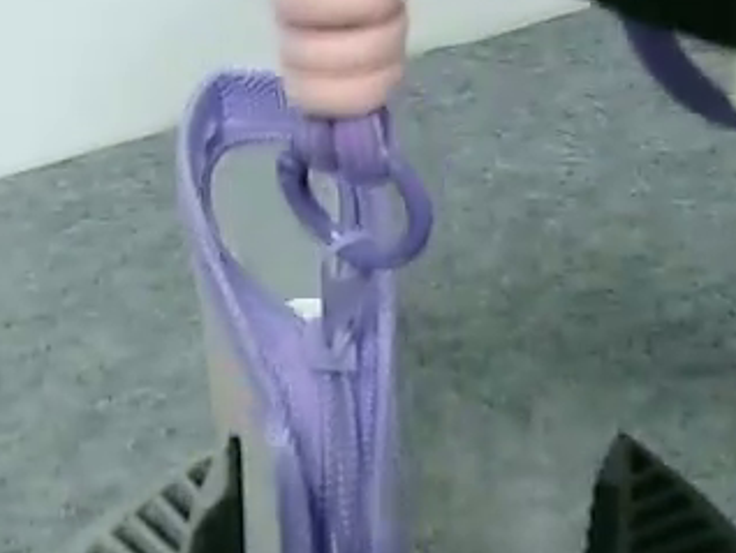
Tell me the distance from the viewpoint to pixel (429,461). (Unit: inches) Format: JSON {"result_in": 16.3}
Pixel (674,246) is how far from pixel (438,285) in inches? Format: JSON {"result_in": 4.6}
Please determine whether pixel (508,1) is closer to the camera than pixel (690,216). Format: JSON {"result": false}
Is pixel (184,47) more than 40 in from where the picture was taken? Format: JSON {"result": false}
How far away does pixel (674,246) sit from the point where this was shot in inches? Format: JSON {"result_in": 20.0}
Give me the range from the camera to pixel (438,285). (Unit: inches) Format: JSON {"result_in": 19.1}
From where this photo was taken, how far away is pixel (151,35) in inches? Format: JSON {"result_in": 21.0}
